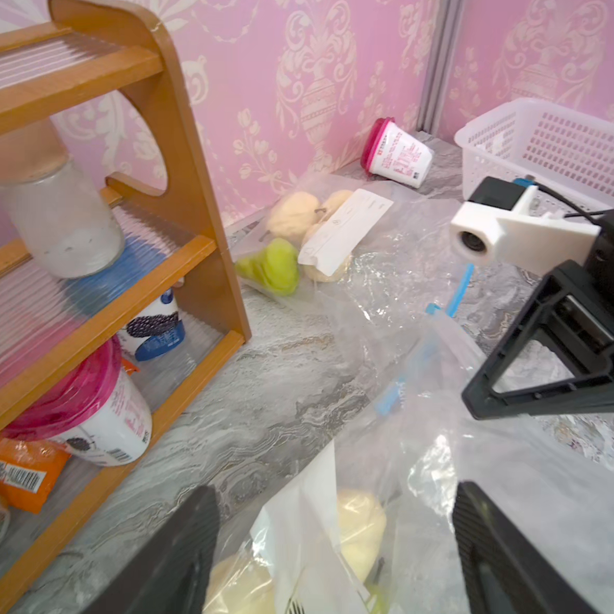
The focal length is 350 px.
Question: Is the target, the yellow pear seen at (360, 526), left or right of where the fingers are?
Answer: Right.

Question: From the gripper's perspective, how far above or below its aim is the yellow pear seen at (360, 526) in m?
Answer: Down: 0.167 meters.

Question: The yellow pear seen at (360, 526) — how far ahead of the fingertips along the approach axis in m?
Answer: Approximately 0.098 meters.

Question: How far do the arm's fingertips sit from the bag seen at (516, 480) in m?
Answer: Approximately 0.320 meters.

